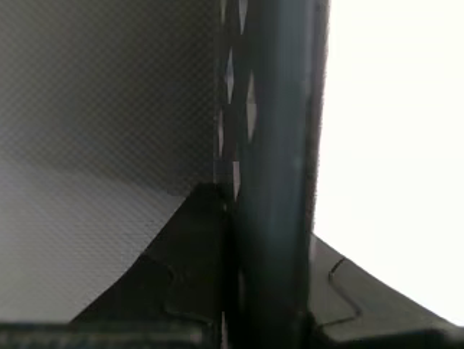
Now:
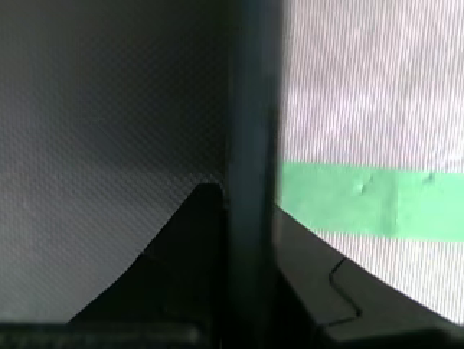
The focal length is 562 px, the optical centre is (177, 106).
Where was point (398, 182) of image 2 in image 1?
out of view
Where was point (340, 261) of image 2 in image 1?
on the gripper
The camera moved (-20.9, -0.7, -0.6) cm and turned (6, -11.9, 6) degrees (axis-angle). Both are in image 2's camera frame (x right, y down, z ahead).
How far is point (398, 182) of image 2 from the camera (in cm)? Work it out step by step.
In image 1: out of view, so can't triangulate
Estimated depth ≈ 14.9 cm
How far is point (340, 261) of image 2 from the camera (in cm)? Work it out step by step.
In image 1: it moves with the camera, so can't triangulate
Estimated depth ≈ 7.3 cm
